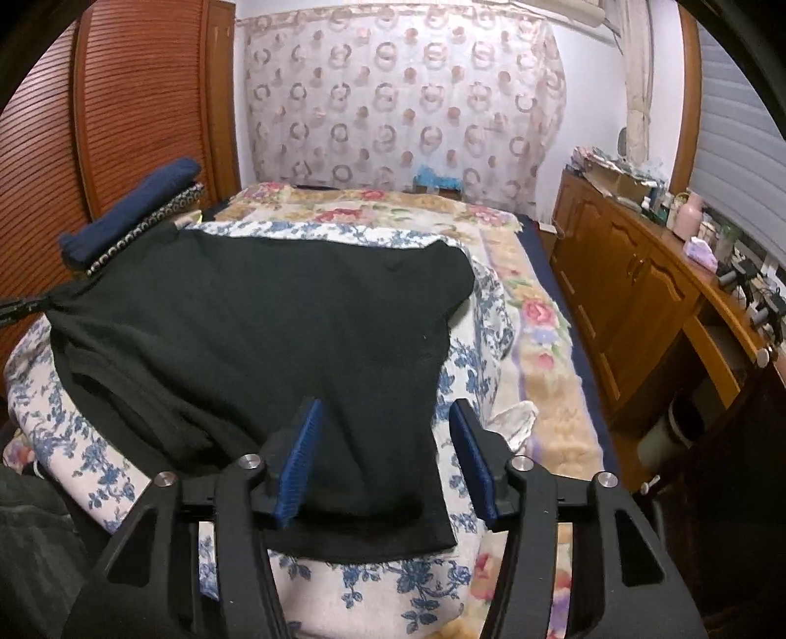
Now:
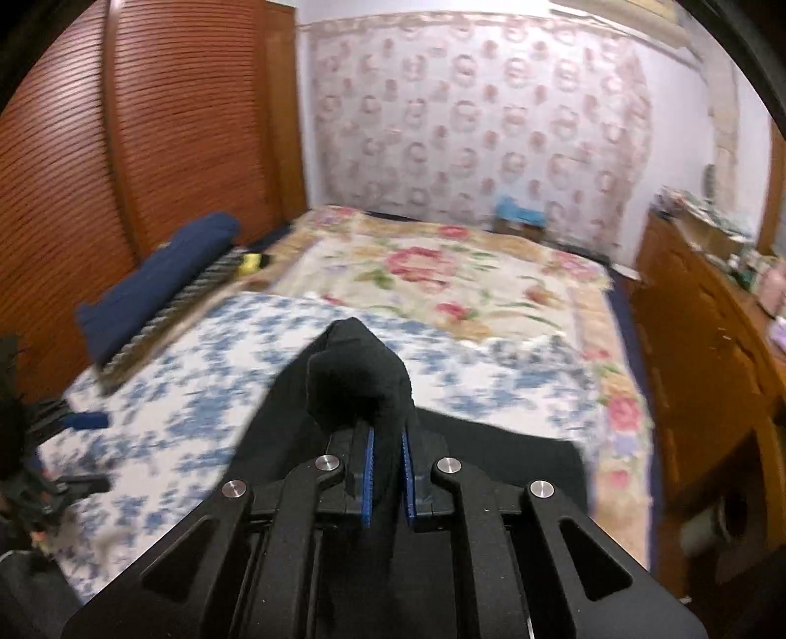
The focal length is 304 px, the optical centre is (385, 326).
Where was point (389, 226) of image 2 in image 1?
[315, 195]
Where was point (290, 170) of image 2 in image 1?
[223, 157]
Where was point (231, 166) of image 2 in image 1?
[175, 148]
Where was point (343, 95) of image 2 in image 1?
[273, 85]
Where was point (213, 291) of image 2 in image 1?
[176, 215]
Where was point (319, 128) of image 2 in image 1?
[250, 116]
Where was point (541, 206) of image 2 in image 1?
[458, 173]
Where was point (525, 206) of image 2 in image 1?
[442, 175]
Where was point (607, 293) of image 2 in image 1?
[518, 233]
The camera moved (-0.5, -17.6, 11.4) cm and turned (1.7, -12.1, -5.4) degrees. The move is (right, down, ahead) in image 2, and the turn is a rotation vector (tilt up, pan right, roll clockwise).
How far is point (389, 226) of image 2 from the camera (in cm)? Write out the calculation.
Match in image 1: (315, 195)
Lens distortion: too large to triangulate
Depth by eye ~ 136.3 cm
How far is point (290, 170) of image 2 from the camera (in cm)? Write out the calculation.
Match in image 1: (223, 157)
Lens distortion: too large to triangulate
Depth by eye ~ 191.9 cm
